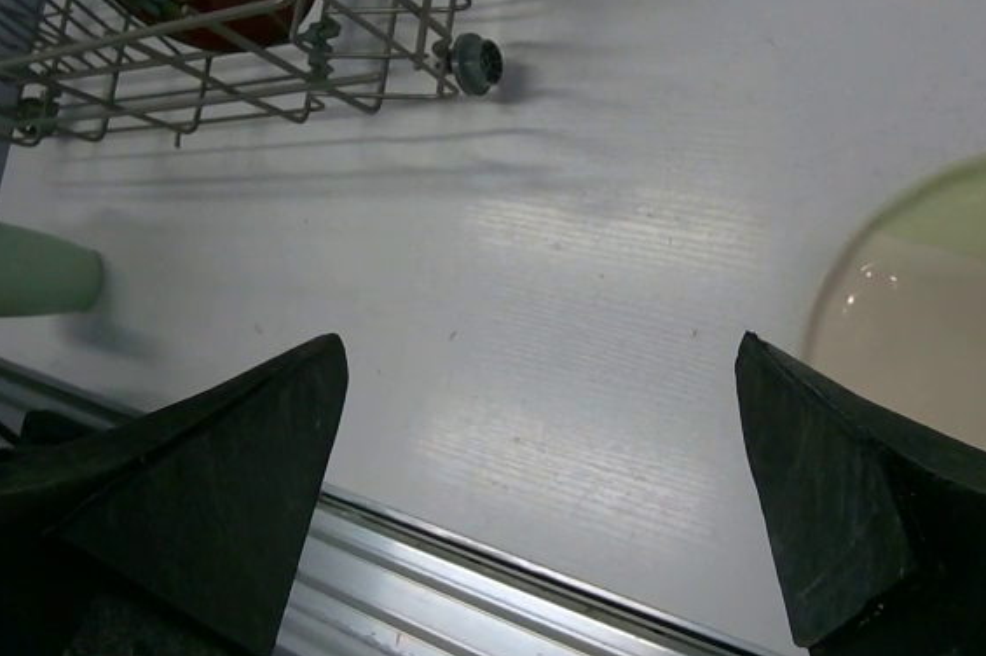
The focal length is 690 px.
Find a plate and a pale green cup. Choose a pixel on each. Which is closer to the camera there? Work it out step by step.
Plate: pixel (960, 311), depth ≈ 29.5 cm
Pale green cup: pixel (42, 276), depth ≈ 52.2 cm
Compare the depths: 29.5 < 52.2
Closer: plate
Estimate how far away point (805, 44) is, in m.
0.35
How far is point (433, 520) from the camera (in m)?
0.40
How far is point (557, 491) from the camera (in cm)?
36.8
